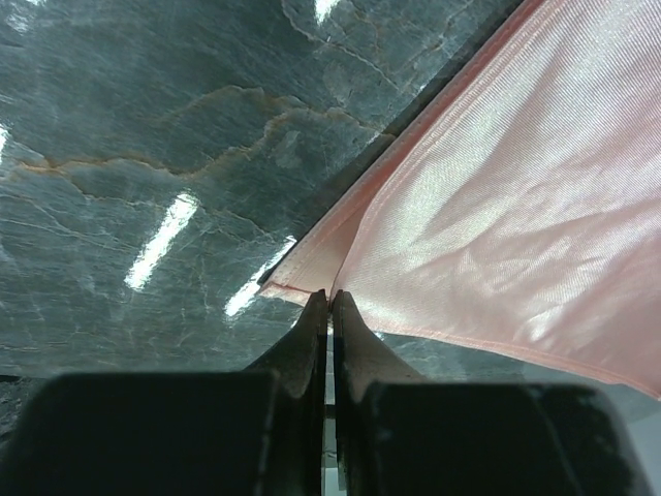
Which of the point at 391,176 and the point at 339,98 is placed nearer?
the point at 339,98

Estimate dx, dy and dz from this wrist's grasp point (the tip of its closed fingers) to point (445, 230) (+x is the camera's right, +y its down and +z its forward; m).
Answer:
(0.045, -0.026, 0.011)

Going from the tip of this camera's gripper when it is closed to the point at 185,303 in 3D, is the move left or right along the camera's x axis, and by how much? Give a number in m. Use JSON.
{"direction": "left", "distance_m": 0.059}

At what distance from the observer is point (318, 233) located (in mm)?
146

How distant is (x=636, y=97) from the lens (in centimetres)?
13.0

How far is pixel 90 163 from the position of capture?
107mm

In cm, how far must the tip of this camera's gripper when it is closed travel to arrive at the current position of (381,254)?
2.9

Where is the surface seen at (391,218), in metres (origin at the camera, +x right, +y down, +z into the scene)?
(0.020, -0.011, 0.147)

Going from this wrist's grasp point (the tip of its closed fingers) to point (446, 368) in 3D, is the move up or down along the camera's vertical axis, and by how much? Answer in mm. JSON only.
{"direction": "down", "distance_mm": 63}

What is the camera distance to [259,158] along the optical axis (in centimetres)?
11.7

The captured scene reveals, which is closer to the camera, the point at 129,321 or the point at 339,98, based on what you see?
the point at 339,98

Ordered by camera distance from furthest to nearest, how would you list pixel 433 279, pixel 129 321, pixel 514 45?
pixel 433 279 → pixel 129 321 → pixel 514 45

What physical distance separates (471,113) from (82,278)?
139 millimetres

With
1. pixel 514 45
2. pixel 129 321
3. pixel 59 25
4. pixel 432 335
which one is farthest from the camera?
pixel 432 335

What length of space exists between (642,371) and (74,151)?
427mm

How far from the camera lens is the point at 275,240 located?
0.145 metres

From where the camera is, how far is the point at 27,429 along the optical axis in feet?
0.106

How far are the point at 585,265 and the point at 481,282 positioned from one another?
0.190 ft

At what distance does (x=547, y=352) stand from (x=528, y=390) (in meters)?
0.283

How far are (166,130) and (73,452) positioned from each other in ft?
0.295

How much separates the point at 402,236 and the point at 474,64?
6.6 cm

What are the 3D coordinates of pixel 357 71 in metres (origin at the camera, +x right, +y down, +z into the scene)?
(0.006, -0.046, 0.103)

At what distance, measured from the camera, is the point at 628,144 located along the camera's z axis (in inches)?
5.73

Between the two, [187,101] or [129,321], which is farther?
[129,321]

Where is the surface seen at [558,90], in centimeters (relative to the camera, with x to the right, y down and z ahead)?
(6.8, -4.8, 12.2)

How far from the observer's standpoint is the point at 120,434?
0.032 m

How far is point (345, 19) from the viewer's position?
0.093 m
